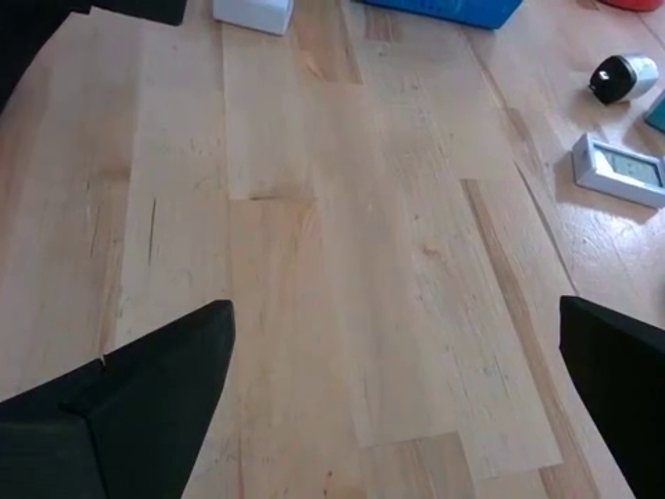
Compute the depth of point (39, 416) in camera coordinates. Give it in cm. Roughly is fine. Tell me briefly.
The distance between the lens and point (39, 416) is 6 cm.
How far from the camera would you say point (81, 168) is (cm)? Roughly is fine. Tell me briefly.
By my estimate, point (81, 168) is 23 cm from the camera.
how far is point (381, 352) from point (276, 63) in real life
Give it in cm. Roughly is fine. Tell me briefly.
As the crow flies, point (276, 63) to point (381, 352) is 20 cm.
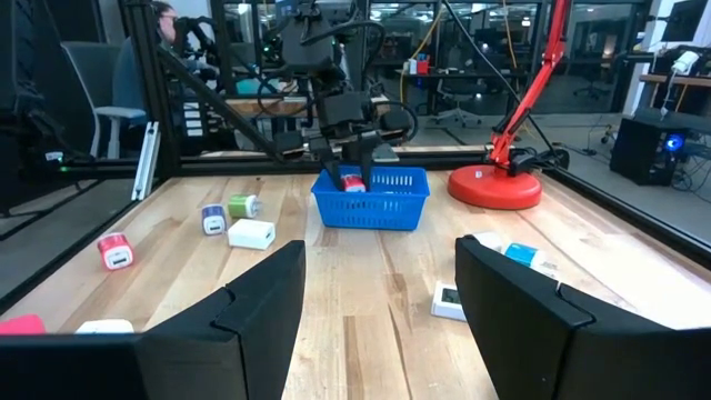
Compute the depth of point (379, 241) in camera coordinates. Give it in cm. Roughly is fine. Tell me briefly.
The distance between the lens and point (379, 241) is 46 cm.
How far from the camera would you say point (113, 323) is (cm)? Roughly is fine. Tell me briefly.
By my estimate, point (113, 323) is 29 cm from the camera.
how far is point (78, 117) from point (368, 102) in real life
Give it in cm. Roughly is fine. Tell me briefly.
As the crow flies, point (368, 102) to point (78, 117) is 306 cm.
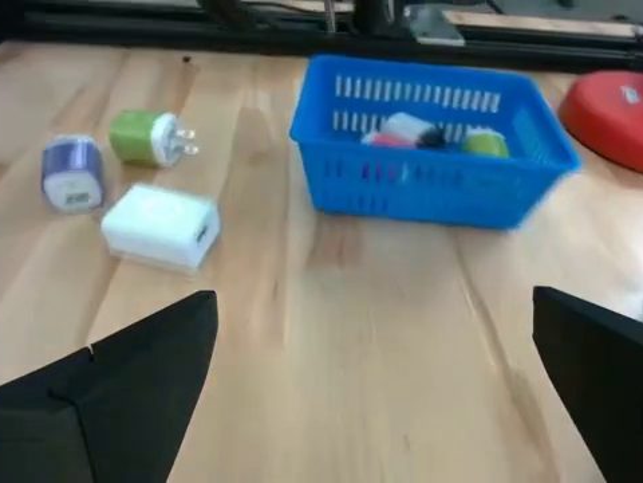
Compute the depth of point (138, 103) in camera coordinates. Give it in cm. Roughly is fine. Tell me briefly.
The distance between the lens and point (138, 103) is 35 cm.
How far from the camera would you say point (11, 212) is (cm)? Roughly is fine. Tell me briefly.
By my estimate, point (11, 212) is 26 cm from the camera.
how far is point (11, 212) from point (137, 220) in real life
Give it in cm. Roughly is fine. Tell me briefly.
As the crow flies, point (137, 220) to point (11, 212) is 9 cm.
